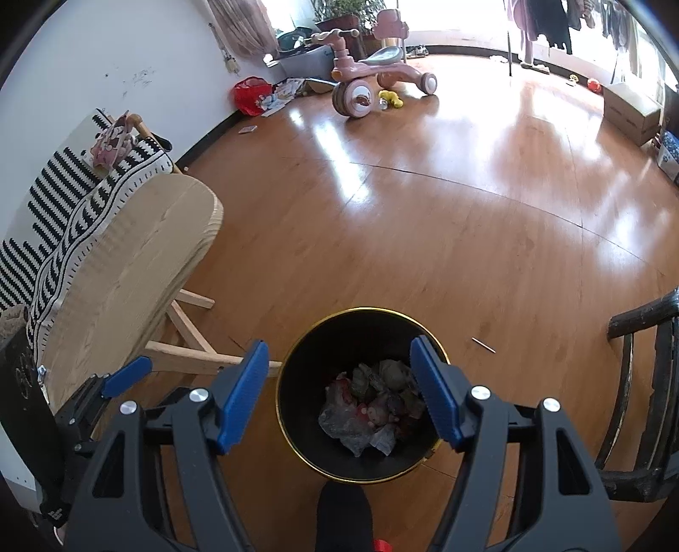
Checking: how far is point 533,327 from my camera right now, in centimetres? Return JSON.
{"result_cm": 49.1}

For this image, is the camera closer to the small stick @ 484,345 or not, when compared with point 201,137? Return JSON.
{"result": true}

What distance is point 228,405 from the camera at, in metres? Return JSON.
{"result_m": 0.070}

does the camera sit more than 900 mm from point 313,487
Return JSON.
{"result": false}

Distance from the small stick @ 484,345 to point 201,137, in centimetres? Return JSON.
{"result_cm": 226.4}

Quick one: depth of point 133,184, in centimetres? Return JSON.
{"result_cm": 83.7}

